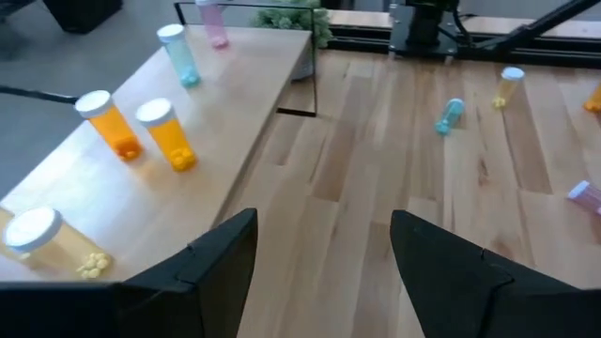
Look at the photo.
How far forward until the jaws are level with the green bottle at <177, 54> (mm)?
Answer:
246 millimeters
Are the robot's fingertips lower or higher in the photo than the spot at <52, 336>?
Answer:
Higher
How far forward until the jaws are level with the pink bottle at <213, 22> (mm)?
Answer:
322 millimeters
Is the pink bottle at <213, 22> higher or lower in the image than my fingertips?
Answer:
Higher
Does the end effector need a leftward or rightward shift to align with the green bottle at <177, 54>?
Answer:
Left
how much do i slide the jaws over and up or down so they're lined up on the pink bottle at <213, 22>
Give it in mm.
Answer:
Left: 122 millimeters and up: 102 millimeters
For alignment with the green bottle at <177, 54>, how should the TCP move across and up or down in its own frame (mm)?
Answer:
Left: 144 millimeters and up: 62 millimeters
